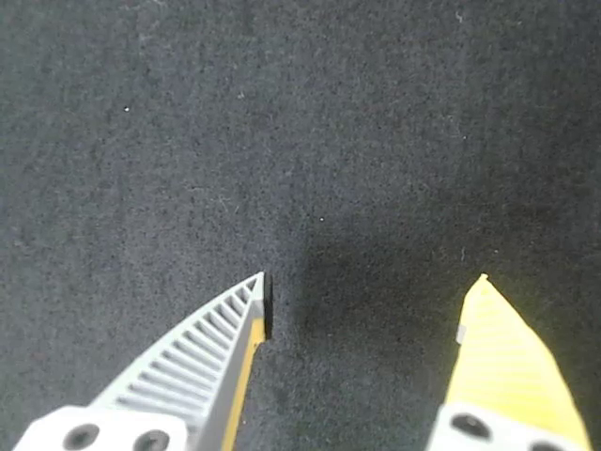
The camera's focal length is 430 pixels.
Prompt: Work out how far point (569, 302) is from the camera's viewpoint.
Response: 13.4 cm

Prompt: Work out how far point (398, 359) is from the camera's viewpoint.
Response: 14.0 cm

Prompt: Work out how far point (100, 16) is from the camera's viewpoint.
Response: 14.5 cm

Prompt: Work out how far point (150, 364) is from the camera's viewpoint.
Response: 8.8 cm

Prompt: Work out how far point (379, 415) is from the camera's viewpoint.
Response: 14.1 cm

